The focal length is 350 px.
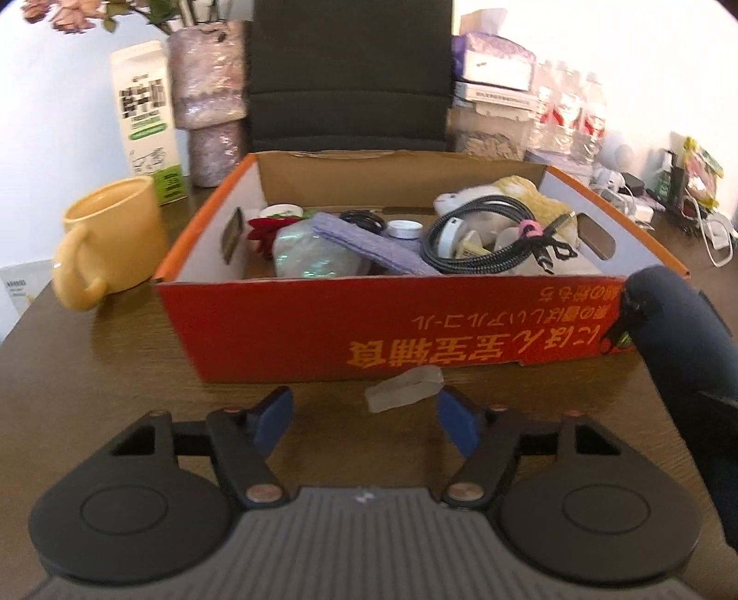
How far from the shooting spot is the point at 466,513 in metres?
0.052

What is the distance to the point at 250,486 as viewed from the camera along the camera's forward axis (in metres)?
0.060

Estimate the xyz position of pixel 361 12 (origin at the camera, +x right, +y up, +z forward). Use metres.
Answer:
(-0.005, 0.362, 0.305)

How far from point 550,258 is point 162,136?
451mm

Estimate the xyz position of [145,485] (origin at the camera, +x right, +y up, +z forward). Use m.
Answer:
(-0.044, -0.036, 0.052)

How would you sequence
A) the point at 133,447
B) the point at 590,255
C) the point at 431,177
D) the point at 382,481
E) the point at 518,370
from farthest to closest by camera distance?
1. the point at 431,177
2. the point at 590,255
3. the point at 518,370
4. the point at 382,481
5. the point at 133,447

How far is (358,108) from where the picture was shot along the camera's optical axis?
0.387 metres

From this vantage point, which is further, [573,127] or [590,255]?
[573,127]

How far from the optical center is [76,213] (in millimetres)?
227

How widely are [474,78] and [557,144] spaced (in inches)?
9.06

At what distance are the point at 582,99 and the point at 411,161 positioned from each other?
1.306 ft

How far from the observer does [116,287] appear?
0.242m

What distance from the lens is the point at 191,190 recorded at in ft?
1.442

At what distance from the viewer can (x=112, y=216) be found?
210 millimetres

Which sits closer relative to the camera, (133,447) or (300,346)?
(133,447)

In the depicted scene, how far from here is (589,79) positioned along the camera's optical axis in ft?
1.334

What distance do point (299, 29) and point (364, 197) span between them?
245 millimetres

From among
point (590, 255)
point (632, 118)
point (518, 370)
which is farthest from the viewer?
point (632, 118)

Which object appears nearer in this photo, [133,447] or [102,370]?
[133,447]

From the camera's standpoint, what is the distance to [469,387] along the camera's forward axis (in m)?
0.183

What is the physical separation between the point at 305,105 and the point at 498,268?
336 millimetres

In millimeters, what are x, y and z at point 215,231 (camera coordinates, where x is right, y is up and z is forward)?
(-99, 50, 206)

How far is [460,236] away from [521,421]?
0.616 ft
